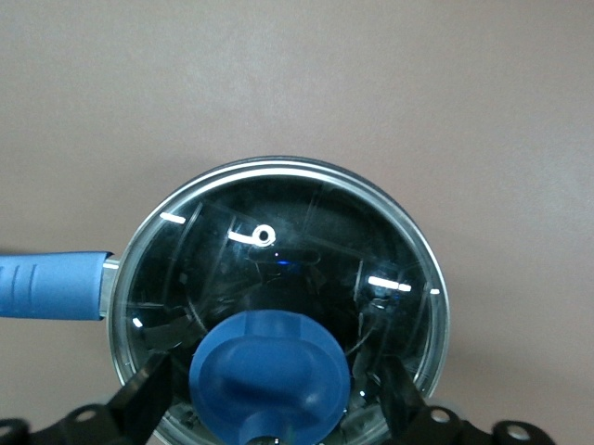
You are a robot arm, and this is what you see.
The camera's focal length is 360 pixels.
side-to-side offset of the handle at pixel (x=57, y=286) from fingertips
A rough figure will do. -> left: 5 in
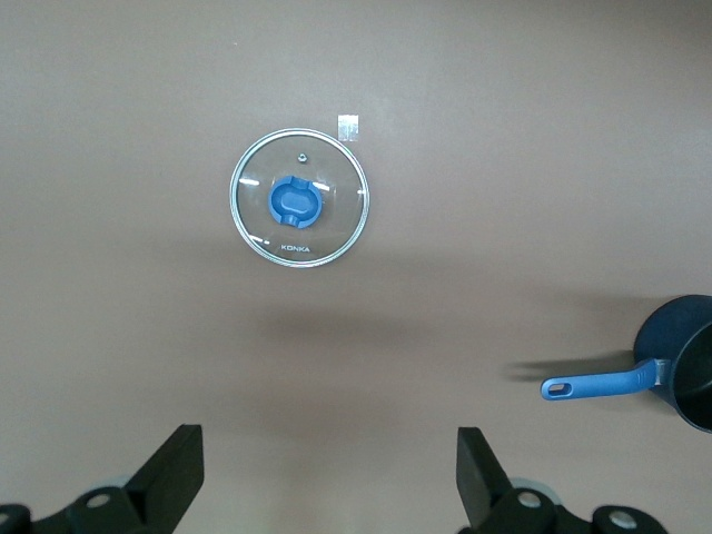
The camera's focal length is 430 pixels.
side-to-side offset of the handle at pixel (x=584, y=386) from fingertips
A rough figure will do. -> right: 11 in
